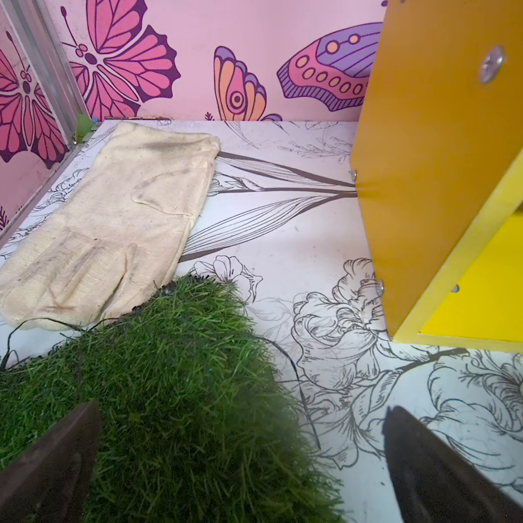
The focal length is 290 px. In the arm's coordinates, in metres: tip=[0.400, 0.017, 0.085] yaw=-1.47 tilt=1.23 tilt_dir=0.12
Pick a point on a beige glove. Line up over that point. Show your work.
Beige glove: pixel (117, 217)
Spot straight below the gripper: (240, 456)
Gap right in the picture ≈ -0.110 m
Gap up in the picture ≈ 0.179 m
Picture right, in the arm's axes = (cos(yaw), sin(yaw)) = (cos(-1.47), sin(-1.47)) = (0.101, -0.995)
Picture up, in the arm's axes = (-sin(yaw), cos(yaw)) = (0.995, 0.101)
Move = gap right × picture right + gap up × picture up = -0.110 × (0.101, -0.995) + 0.179 × (0.995, 0.101) = (0.167, 0.128) m
New position = tip + move = (0.400, 0.017) + (0.167, 0.128) = (0.567, 0.145) m
Length of the move = √(0.167² + 0.128²) = 0.210 m
Lined up before moving (within 0.02 m)? 0.210 ≥ 0.02, so no
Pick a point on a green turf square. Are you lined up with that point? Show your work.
Green turf square: pixel (108, 408)
Spot straight below the gripper: (240, 456)
Gap right in the picture ≈ -0.066 m
Gap up in the picture ≈ 0.022 m
Picture right, in the arm's axes = (cos(yaw), sin(yaw)) = (cos(-1.47), sin(-1.47)) = (0.101, -0.995)
Picture up, in the arm's axes = (-sin(yaw), cos(yaw)) = (0.995, 0.101)
Move = gap right × picture right + gap up × picture up = -0.066 × (0.101, -0.995) + 0.022 × (0.995, 0.101) = (0.015, 0.068) m
New position = tip + move = (0.400, 0.017) + (0.015, 0.068) = (0.415, 0.085) m
Length of the move = √(0.015² + 0.068²) = 0.070 m
Lined up (within 0.02 m)? 0.070 ≥ 0.02, so no
